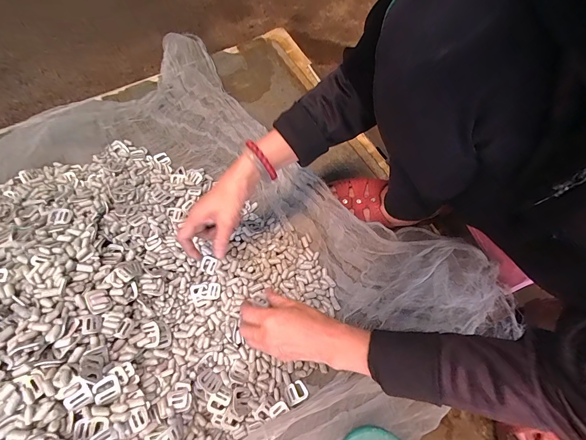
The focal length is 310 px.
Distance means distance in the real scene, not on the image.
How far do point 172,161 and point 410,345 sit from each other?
0.521 metres

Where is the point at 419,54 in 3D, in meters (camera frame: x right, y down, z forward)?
(0.076, -0.099, 0.183)

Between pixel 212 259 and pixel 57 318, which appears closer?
pixel 57 318

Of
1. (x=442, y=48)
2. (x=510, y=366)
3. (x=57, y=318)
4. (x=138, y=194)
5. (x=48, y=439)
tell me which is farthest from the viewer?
(x=138, y=194)

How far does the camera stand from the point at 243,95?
2.290ft

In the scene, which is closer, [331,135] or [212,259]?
[331,135]

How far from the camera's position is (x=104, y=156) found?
0.601 m

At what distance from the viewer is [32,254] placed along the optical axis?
16.72 inches

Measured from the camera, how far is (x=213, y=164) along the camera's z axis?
604 millimetres

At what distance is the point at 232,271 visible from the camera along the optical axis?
47.9 centimetres

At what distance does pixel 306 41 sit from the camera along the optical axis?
40.26 inches

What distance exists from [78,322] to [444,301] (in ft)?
1.602

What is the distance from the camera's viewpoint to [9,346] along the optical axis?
34.8 cm

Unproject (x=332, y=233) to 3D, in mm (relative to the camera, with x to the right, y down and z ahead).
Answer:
(62, 21, 487)

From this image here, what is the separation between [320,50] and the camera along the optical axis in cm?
99.5

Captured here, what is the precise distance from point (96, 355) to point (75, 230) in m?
0.183

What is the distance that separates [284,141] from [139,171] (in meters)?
0.330

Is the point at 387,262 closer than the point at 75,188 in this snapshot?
Yes

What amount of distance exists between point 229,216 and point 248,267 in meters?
0.119

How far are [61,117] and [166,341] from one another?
486 millimetres

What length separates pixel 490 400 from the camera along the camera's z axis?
26.5 centimetres

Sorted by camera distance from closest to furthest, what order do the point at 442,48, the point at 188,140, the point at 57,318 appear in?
the point at 442,48
the point at 57,318
the point at 188,140

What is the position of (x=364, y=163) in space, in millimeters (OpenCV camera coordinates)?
(145, -116, 623)
